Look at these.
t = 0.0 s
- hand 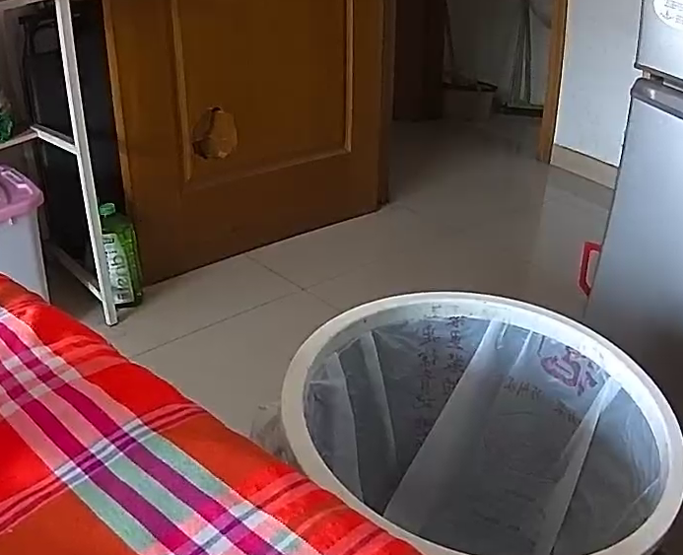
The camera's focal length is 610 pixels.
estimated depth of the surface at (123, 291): 1.22 metres.
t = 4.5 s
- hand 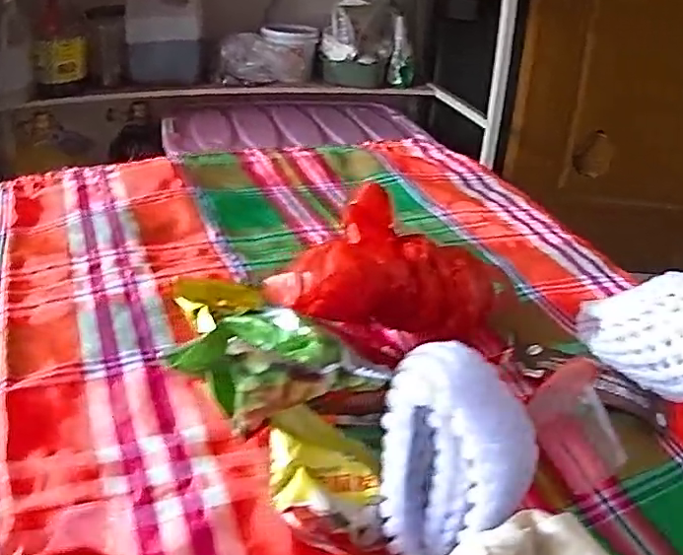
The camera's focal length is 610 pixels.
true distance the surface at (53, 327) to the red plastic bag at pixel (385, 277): 0.16 metres.
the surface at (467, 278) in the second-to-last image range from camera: 1.50 metres.
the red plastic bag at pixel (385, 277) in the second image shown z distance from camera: 0.25 metres.
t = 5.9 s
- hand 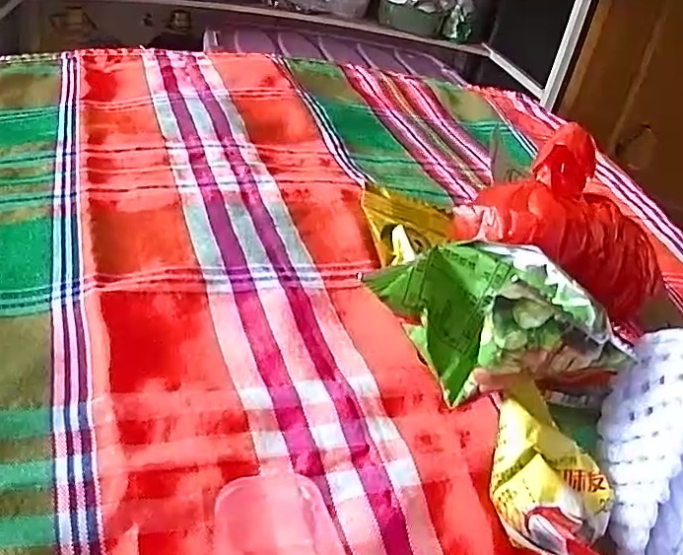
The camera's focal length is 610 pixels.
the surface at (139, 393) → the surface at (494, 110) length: 0.36 metres.
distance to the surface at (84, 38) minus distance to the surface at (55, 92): 0.82 metres.
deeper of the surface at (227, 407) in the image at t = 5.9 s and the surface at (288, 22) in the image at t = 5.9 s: The surface at (288, 22) in the image at t = 5.9 s.
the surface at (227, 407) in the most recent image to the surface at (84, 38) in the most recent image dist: 1.21 metres.
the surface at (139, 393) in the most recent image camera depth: 0.15 metres.
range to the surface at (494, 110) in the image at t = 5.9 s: 0.43 metres.
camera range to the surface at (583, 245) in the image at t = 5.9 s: 0.20 metres.
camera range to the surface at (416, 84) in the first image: 2.88 metres.
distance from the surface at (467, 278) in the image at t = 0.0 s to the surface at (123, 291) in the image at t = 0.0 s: 0.82 metres.
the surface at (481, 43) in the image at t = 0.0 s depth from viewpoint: 3.22 metres.
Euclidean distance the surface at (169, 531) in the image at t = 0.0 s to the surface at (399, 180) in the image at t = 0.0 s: 1.96 metres.
